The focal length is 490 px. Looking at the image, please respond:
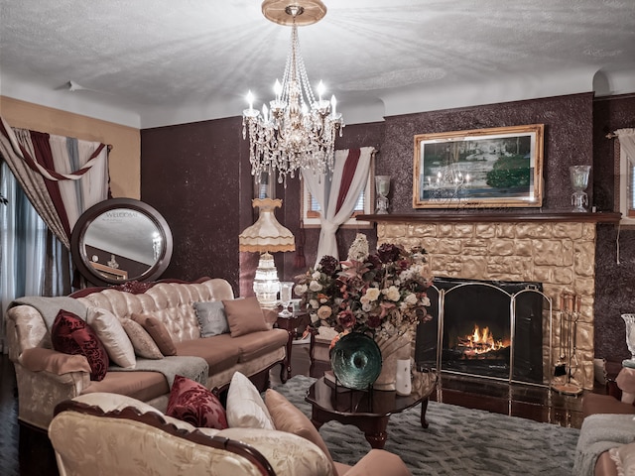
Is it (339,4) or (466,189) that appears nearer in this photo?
(339,4)

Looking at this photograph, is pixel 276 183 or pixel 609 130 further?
pixel 276 183

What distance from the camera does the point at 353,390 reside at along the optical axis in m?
2.90

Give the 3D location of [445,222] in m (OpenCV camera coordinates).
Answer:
(1.30, -0.16, 4.99)

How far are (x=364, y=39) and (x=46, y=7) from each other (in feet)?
7.32

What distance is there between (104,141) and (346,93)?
300 cm

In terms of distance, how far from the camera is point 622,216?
4602 mm

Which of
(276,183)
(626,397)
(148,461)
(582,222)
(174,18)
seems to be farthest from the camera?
(276,183)

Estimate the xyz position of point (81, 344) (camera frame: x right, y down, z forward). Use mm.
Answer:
(-1432, 648, 2992)

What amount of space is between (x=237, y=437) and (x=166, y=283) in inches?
131

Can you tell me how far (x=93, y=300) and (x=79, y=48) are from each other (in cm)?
207

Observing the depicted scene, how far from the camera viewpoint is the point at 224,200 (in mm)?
5836

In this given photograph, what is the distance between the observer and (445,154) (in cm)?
505

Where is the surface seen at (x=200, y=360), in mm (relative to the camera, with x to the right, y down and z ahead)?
(-842, 885, 3557)

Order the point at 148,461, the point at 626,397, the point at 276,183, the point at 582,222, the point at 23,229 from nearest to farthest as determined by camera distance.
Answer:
the point at 148,461 < the point at 626,397 < the point at 582,222 < the point at 23,229 < the point at 276,183

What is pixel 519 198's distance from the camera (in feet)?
15.5

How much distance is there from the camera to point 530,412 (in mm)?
3818

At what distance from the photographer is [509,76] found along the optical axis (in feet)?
15.2

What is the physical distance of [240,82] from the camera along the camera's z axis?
4.93 m

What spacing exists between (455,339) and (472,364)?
10.9 inches

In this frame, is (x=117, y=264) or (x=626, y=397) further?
(x=117, y=264)

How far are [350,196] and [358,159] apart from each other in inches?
18.3

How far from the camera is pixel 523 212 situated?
15.4ft
